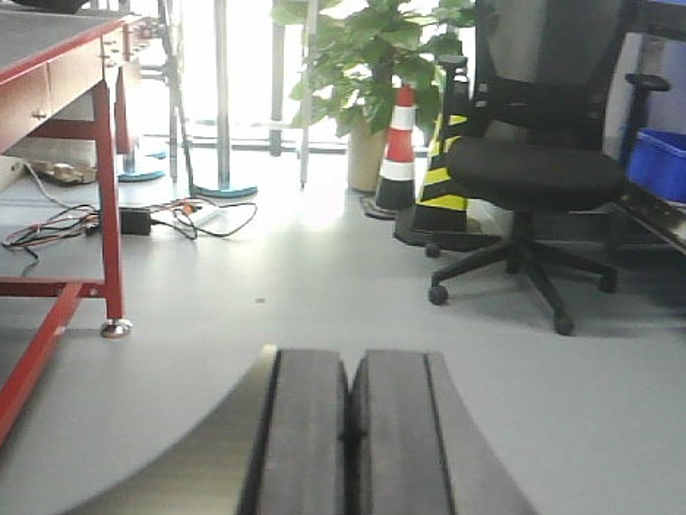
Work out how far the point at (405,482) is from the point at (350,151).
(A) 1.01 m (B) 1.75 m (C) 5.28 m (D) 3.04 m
D
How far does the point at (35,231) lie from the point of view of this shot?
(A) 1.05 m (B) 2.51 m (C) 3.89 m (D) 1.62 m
B
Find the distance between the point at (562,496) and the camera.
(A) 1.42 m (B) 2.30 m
A
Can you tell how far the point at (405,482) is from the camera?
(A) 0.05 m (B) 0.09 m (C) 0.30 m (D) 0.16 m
B
